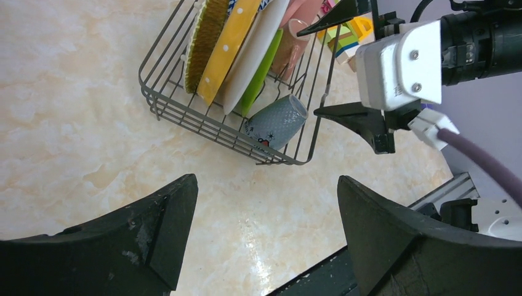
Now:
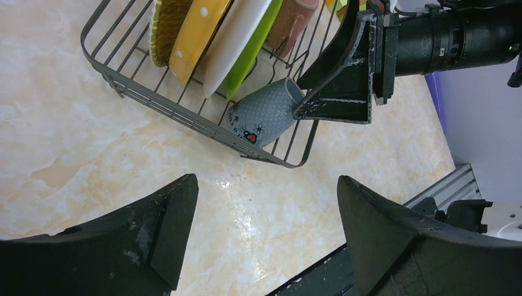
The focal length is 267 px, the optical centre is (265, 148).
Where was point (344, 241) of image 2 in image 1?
[345, 241]
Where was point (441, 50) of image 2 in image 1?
moved
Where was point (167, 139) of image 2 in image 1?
[188, 149]
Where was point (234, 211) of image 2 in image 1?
[245, 211]
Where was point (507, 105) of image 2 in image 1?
[491, 115]
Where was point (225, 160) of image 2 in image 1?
[237, 167]
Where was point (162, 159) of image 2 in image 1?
[184, 166]
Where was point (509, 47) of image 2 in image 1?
moved
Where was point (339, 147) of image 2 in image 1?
[337, 156]
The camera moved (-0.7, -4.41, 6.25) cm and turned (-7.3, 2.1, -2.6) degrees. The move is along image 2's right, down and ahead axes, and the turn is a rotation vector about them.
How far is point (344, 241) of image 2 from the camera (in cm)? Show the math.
In image 1: (345, 241)
Lens distortion: small
Without the rotation = (345, 241) rotated by (7.3, -2.1, 2.6) degrees = (328, 207)
Disparity in y = 207 − 241 = -34 px
Pixels from centre = 207 − 148 = 59 px
Depth = (focal length × move down − pixels from centre × move ahead) ÷ disparity = (267 × (-4.41) − 59 × 6.25) ÷ (-34) = (-1177.47 − 368.75) ÷ (-34) = -1546.22 ÷ (-34) = 45.5 cm
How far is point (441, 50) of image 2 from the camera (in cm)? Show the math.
In image 1: it moved, so can't triangulate
Estimated depth ≈ 23.8 cm
